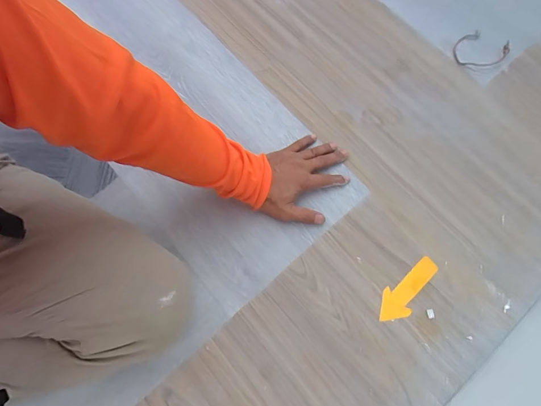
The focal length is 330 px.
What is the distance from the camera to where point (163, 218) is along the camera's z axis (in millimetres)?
542

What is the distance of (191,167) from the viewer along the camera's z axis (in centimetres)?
40.0

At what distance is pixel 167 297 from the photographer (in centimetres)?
38.3

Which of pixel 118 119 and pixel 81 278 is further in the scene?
pixel 81 278

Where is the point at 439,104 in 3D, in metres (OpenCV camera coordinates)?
(0.306, -0.178, 0.592)

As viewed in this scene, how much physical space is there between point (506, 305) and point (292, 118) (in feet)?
1.474

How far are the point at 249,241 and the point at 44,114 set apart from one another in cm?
33.5

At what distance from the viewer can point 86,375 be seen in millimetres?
377

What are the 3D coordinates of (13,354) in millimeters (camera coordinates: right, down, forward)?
(-291, 172, 370)

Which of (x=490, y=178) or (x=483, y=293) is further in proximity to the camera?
(x=490, y=178)

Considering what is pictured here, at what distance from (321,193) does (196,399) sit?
0.361 meters

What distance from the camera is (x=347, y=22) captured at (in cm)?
64.7

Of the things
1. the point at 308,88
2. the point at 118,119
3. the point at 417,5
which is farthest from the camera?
the point at 417,5

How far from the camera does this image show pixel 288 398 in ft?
1.522

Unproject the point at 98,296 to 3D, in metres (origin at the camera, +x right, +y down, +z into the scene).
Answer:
(-0.190, 0.103, 0.361)

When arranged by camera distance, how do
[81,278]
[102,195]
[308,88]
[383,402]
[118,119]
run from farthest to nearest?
[308,88] > [102,195] > [383,402] > [81,278] > [118,119]

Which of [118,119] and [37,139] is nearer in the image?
[118,119]

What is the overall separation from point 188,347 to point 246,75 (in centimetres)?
47.8

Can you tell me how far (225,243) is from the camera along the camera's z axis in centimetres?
52.7

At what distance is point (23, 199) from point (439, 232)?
0.598m

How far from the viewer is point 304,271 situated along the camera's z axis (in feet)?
1.689

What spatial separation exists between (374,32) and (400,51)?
0.215ft

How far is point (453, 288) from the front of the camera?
501 mm
